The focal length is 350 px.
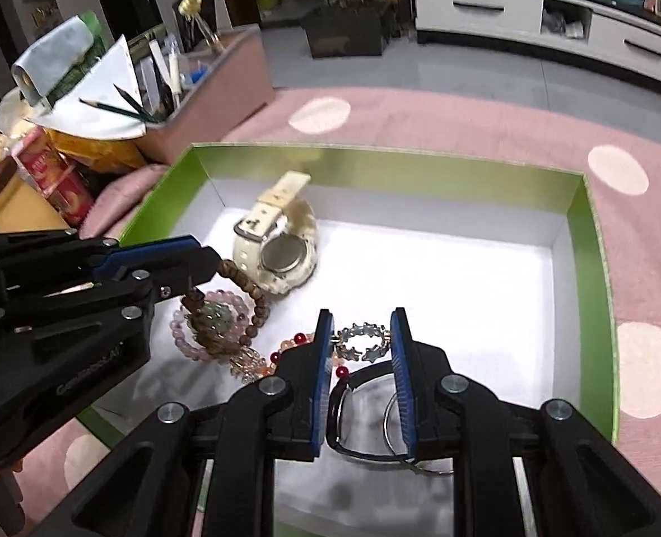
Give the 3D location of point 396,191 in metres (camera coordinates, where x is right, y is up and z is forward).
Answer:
(0.042, 0.049, 0.215)

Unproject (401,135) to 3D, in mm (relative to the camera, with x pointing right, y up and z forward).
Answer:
(68, 129, 312)

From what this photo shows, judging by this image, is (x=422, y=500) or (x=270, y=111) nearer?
(x=422, y=500)

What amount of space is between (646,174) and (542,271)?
0.194 metres

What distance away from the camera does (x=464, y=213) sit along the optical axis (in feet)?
0.692

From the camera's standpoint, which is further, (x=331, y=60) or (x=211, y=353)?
(x=331, y=60)

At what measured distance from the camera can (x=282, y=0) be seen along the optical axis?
2.452 metres

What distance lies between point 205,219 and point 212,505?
25.4 centimetres

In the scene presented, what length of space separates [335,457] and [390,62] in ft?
5.172

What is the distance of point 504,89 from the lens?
109.3cm

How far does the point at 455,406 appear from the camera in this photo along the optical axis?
7.4 centimetres

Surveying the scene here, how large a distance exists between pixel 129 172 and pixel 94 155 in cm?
5.7

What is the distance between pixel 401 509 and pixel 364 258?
164mm

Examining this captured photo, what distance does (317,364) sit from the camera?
0.096m

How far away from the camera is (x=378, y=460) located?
0.143 metres

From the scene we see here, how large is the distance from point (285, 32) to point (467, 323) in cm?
236.8

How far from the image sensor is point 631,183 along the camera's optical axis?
0.735ft

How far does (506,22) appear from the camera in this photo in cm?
109.4

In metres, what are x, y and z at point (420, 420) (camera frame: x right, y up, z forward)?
(0.020, -0.036, 0.073)

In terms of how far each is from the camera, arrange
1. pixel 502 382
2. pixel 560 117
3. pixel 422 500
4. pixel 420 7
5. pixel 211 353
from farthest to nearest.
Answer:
pixel 420 7 → pixel 560 117 → pixel 211 353 → pixel 502 382 → pixel 422 500

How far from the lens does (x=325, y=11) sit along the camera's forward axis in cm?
134.2

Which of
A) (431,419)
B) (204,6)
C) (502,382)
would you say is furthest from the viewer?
(204,6)

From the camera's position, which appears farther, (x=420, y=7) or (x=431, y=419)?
(x=420, y=7)
